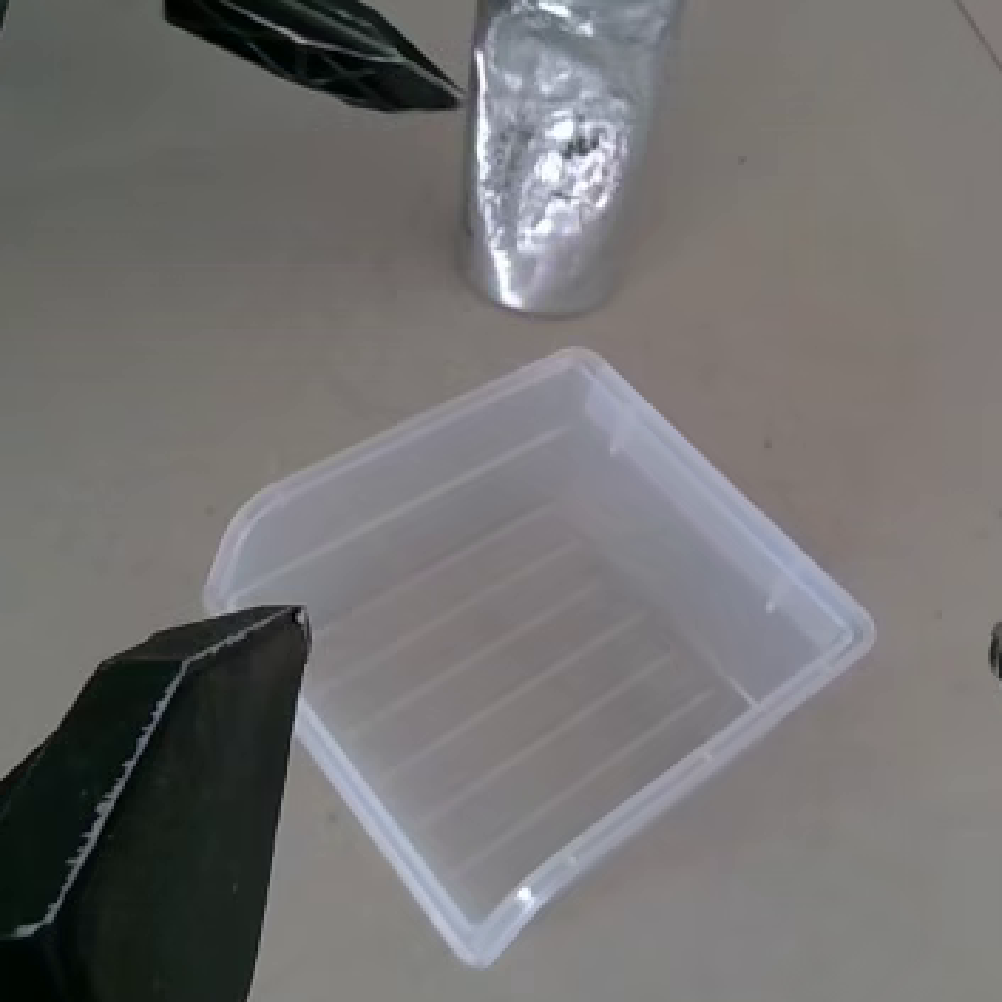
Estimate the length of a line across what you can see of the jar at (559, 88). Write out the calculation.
Physical size ≈ 4.8 cm
Edge pixels: (473, 71), (654, 107)
Apparent size = √((654 − 473)² + (107 − 71)²) = 185 px
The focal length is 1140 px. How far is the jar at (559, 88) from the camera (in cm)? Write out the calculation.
Depth = focal length × physical size ÷ apparent size = 1140 × 4.8 ÷ 185 = 29.6 cm
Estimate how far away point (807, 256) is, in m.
0.387
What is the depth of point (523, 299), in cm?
34.1
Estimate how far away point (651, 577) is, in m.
0.297
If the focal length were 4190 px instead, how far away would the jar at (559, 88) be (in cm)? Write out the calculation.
Depth = focal length × physical size ÷ apparent size = 4190 × 4.8 ÷ 185 = 108.7 cm
